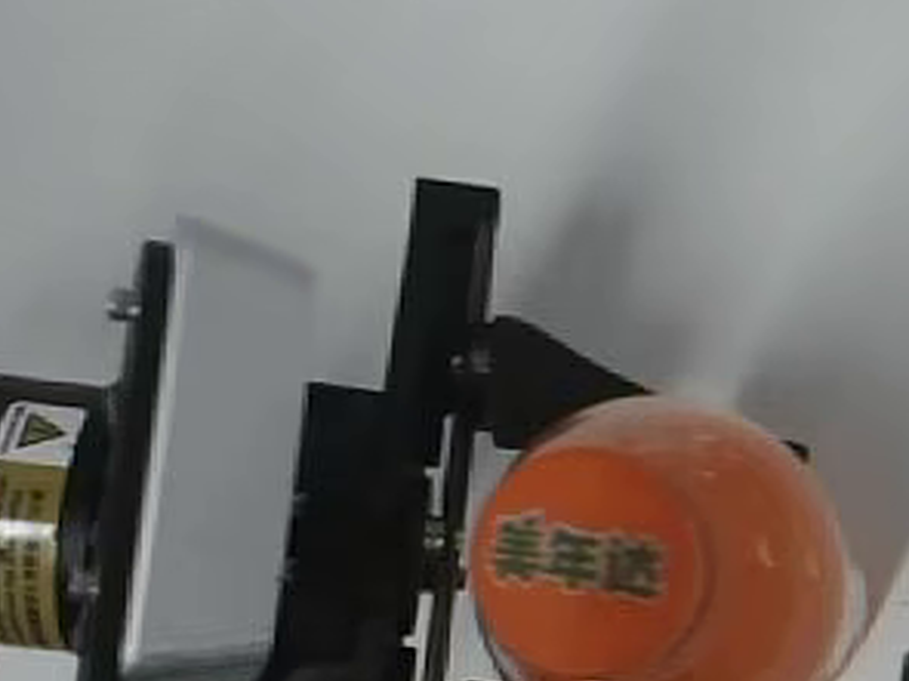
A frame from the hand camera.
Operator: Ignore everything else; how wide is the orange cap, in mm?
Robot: 30
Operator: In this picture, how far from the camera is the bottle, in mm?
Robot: 190
